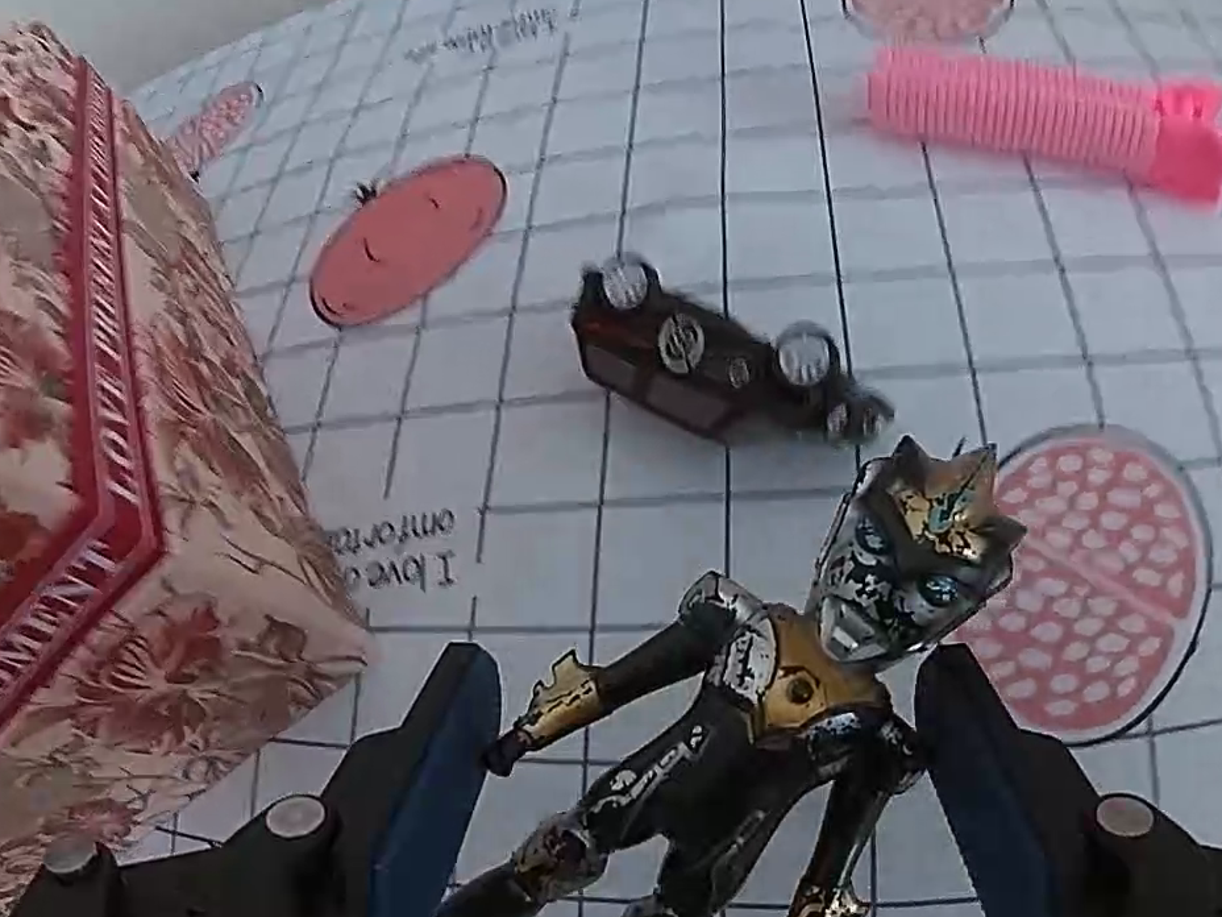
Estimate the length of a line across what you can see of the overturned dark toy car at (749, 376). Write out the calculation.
Physical span ≈ 7.2 cm
Edges: (571, 309), (883, 427)
Span in pixels = √((883 − 571)² + (427 − 309)²) = 334 px
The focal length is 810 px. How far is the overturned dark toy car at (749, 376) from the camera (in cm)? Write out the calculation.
Distance = focal length × physical span / span in pixels = 810 × 7.2 / 334 = 17.5 cm
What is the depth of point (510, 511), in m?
0.190
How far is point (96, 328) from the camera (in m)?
0.129
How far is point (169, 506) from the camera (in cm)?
12.1
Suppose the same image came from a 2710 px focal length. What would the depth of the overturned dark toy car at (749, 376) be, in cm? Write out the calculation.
Distance = focal length × physical span / span in pixels = 2710 × 7.2 / 334 = 58.4 cm
